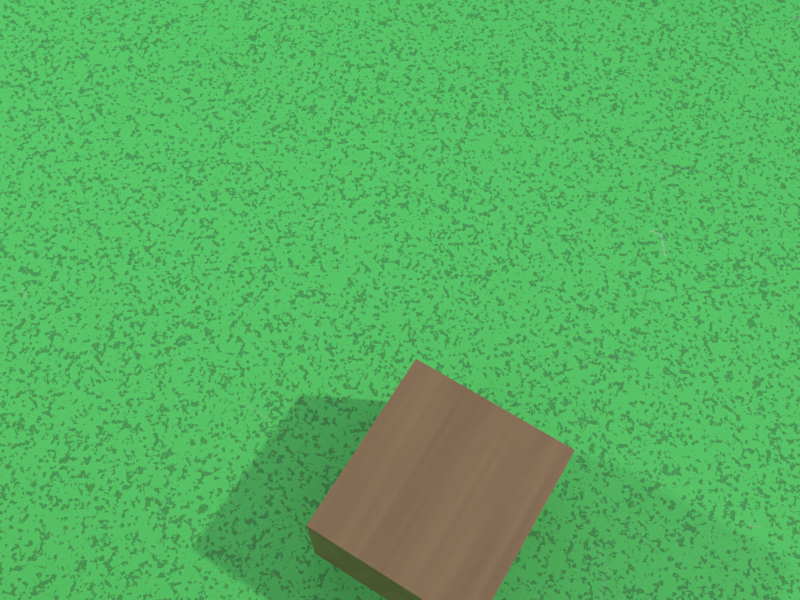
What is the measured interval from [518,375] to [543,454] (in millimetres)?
40

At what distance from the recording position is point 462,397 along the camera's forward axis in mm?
200

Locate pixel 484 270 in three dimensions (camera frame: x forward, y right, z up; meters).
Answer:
(0.245, 0.022, 0.008)

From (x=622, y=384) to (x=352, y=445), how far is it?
0.067 m

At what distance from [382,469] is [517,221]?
8.7cm

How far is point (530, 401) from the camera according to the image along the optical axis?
0.754 feet

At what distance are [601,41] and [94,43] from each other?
146mm

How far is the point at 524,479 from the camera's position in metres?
0.193

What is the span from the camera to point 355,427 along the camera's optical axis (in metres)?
0.226

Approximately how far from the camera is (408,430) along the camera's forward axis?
7.74 inches

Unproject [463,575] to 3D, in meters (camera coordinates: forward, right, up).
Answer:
(0.184, 0.012, -0.053)

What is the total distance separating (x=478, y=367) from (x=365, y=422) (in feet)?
0.101

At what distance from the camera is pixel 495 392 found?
0.231m

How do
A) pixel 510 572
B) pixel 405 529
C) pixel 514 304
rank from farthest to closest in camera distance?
1. pixel 514 304
2. pixel 510 572
3. pixel 405 529

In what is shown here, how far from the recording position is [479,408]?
0.199 metres

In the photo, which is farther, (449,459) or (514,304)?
(514,304)

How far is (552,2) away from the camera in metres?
0.284

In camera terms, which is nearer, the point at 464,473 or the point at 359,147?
the point at 464,473

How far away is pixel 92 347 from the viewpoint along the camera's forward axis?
0.233m

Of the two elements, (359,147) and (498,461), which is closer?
(498,461)

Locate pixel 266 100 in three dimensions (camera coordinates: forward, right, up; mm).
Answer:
(266, -37, 56)

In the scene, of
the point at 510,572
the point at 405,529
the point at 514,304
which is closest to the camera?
the point at 405,529
